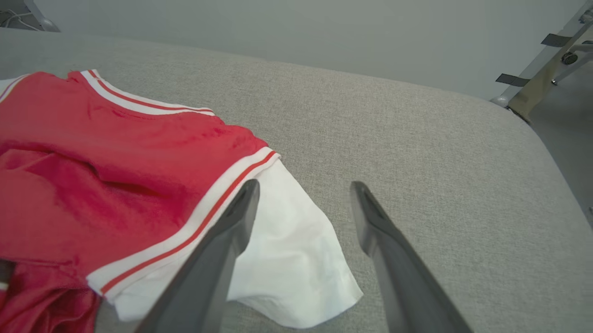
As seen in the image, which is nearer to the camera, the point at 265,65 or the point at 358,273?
the point at 358,273

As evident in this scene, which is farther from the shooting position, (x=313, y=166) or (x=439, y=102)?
(x=439, y=102)

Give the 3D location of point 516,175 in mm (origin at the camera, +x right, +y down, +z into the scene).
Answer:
(229, 11, 228)

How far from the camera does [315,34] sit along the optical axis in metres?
0.482

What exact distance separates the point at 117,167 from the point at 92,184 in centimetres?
2.4

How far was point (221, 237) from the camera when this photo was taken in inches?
2.95

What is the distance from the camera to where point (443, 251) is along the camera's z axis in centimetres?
17.3

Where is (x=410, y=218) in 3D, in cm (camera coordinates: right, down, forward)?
(9.4, 4.4, 18.5)

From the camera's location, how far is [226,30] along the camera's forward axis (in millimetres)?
507

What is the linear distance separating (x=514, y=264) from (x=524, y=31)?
18.61 inches

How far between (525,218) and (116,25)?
0.848m

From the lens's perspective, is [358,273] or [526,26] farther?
[526,26]

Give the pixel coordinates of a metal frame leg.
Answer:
(532, 88)

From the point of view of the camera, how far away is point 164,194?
0.510ft

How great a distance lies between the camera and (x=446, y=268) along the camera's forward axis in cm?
16.6

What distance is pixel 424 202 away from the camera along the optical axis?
0.195 metres

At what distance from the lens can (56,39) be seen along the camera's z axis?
0.995ft

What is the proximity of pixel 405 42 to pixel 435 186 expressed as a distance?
15.22 inches
